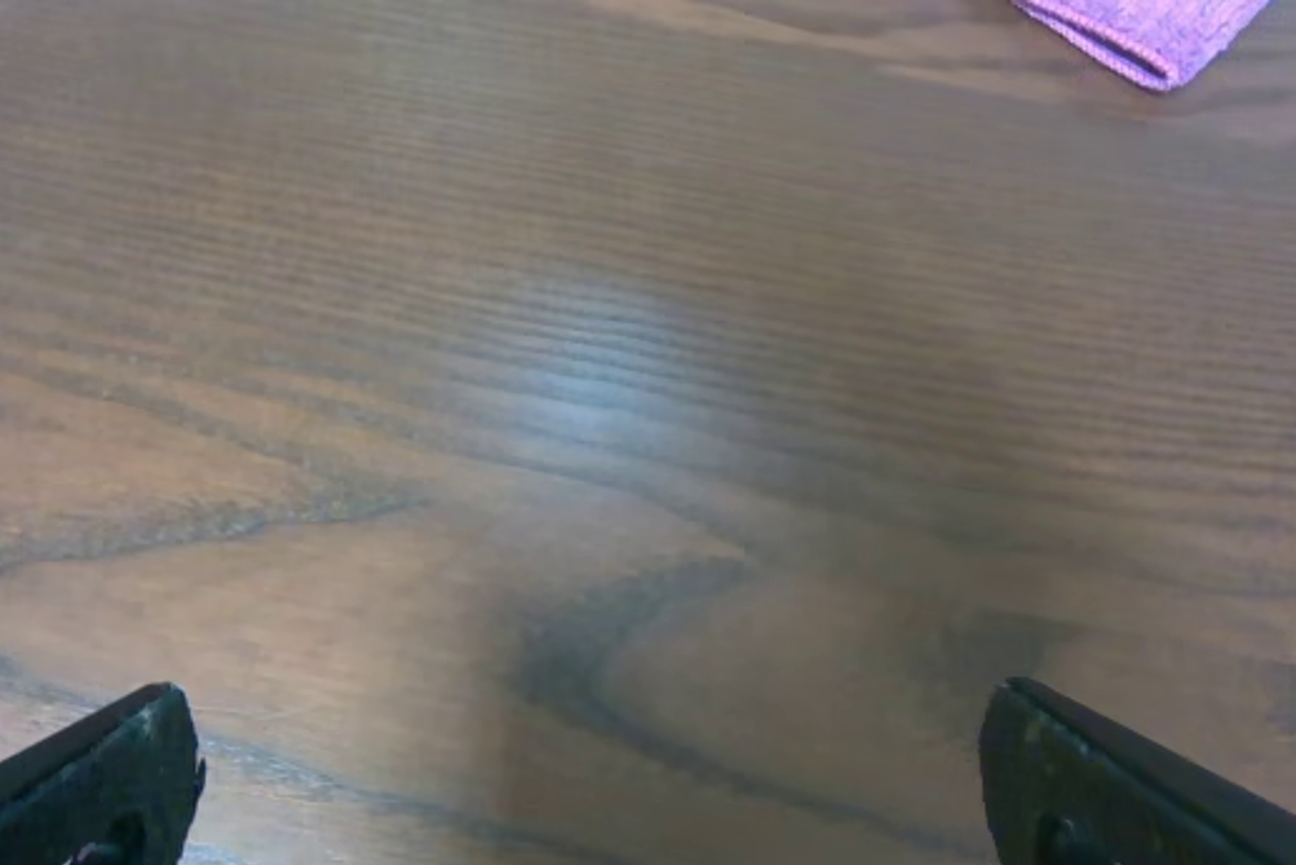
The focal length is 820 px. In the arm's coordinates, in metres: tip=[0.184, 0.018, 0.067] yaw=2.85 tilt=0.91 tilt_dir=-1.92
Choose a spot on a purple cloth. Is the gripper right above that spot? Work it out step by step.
Purple cloth: pixel (1154, 38)
Going straight down, the gripper lands at: (548, 797)
Offset right in the image ≈ 0.198 m
Offset up in the image ≈ 0.237 m
Image right, in the arm's axes = (cos(yaw), sin(yaw)) = (cos(2.85), sin(2.85)) = (-0.958, 0.287)
Image up, in the arm's axes = (-sin(yaw), cos(yaw)) = (-0.287, -0.958)
Move = offset right × image right + offset up × image up = 0.198 × (-0.958, 0.287) + 0.237 × (-0.287, -0.958) = (-0.258, -0.170) m
New position = tip + move = (0.184, 0.018) + (-0.258, -0.170) = (-0.074, -0.152) m
Length of the move = √((-0.258)² + (-0.170)²) = 0.309 m
Lined up (within 0.02 m)? 0.309 ≥ 0.02, so no
